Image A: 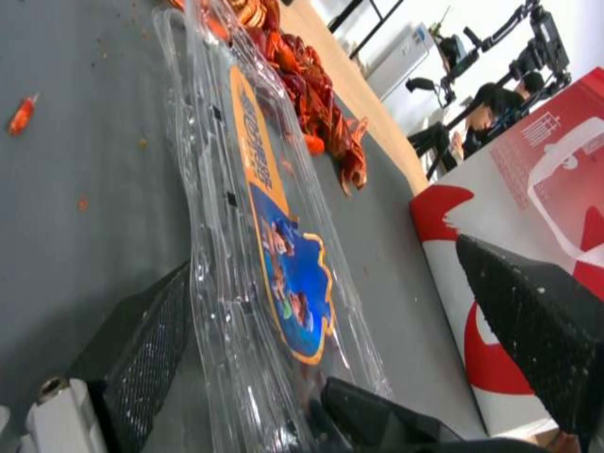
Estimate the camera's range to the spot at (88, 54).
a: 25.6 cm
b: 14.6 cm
b: 14.6 cm
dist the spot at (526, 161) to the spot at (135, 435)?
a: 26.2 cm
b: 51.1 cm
b: 51.1 cm
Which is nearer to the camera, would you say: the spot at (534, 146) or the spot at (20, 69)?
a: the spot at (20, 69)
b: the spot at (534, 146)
a: the spot at (20, 69)
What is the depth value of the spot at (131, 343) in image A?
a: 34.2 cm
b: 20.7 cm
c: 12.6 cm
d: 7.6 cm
d: 7.6 cm
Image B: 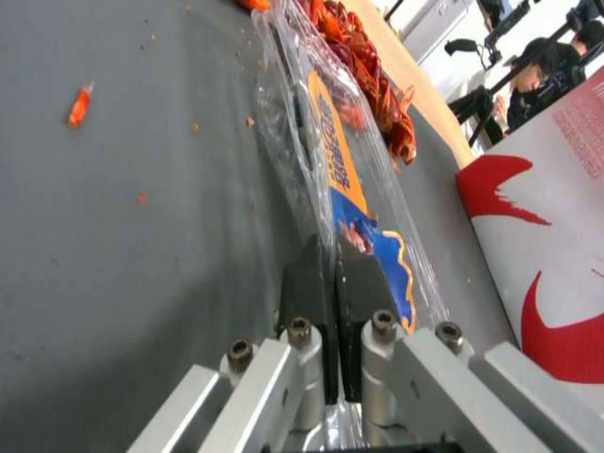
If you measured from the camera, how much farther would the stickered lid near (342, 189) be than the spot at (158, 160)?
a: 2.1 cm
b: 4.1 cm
b: 4.1 cm
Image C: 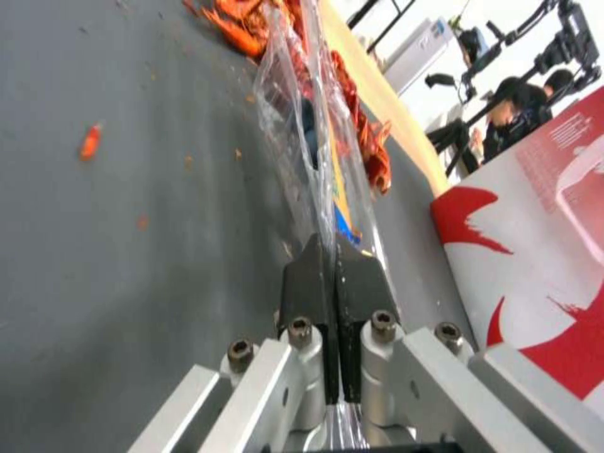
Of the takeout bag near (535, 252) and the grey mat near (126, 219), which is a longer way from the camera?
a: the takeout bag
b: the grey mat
a: the takeout bag
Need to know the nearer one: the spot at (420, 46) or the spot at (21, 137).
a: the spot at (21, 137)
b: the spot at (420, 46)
a: the spot at (21, 137)
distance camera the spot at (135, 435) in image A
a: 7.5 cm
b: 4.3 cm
a: 7.5 cm
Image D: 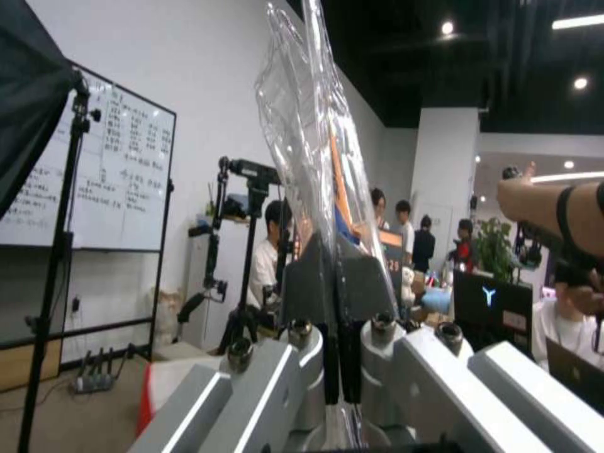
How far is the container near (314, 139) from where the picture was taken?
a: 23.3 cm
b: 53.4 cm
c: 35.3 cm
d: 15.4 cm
d: 15.4 cm
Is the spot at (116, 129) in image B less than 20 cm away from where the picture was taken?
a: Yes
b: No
a: Yes
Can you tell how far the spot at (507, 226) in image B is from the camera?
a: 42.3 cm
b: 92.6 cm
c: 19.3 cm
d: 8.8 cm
a: 42.3 cm
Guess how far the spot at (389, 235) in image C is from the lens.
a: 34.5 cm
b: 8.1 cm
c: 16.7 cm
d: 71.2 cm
a: 34.5 cm
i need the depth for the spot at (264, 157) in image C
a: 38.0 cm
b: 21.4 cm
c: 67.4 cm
b: 21.4 cm
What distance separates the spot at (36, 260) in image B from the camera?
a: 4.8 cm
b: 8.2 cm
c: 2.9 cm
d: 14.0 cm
b: 8.2 cm
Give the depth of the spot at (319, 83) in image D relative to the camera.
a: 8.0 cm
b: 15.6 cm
b: 15.6 cm
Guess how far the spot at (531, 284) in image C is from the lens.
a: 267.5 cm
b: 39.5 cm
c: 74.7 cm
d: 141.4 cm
b: 39.5 cm
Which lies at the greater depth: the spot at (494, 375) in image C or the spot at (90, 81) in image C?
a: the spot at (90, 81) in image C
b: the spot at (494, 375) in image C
a: the spot at (90, 81) in image C
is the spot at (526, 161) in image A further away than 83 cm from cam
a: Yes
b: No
b: No
